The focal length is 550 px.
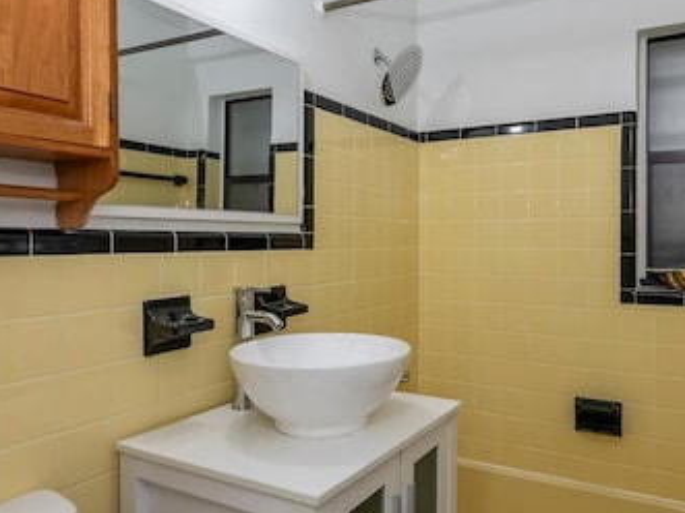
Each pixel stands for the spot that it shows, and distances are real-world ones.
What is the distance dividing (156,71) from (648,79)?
181 centimetres

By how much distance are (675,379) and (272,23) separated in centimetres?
183

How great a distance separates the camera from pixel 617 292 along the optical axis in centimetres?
201

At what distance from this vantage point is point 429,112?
241 centimetres

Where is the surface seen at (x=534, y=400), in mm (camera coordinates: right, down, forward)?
(784, 574, 2196)

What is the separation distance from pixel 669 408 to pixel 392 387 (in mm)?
1282

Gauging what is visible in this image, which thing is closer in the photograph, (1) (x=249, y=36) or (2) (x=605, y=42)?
(1) (x=249, y=36)

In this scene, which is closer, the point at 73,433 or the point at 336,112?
the point at 73,433

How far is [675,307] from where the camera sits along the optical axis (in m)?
1.90

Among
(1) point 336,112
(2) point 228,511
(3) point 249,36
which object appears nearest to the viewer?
(2) point 228,511

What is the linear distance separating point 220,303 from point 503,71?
152cm

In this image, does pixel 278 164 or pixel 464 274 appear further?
pixel 464 274

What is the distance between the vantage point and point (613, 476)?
203 centimetres

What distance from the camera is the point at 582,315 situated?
2.08m

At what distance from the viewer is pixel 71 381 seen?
1203 millimetres

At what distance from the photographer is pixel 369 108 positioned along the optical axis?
82.9 inches

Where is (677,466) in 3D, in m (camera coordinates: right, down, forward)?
(1.20, 0.75, 1.91)

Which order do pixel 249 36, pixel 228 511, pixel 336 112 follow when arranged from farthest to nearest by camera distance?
pixel 336 112
pixel 249 36
pixel 228 511

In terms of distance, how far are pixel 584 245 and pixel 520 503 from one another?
1048 millimetres

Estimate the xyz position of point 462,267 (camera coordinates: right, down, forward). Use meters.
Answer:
(0.53, 0.04, 2.35)

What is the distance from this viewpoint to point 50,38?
928mm

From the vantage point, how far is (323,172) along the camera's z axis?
1880 mm

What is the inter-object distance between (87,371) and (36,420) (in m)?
0.13
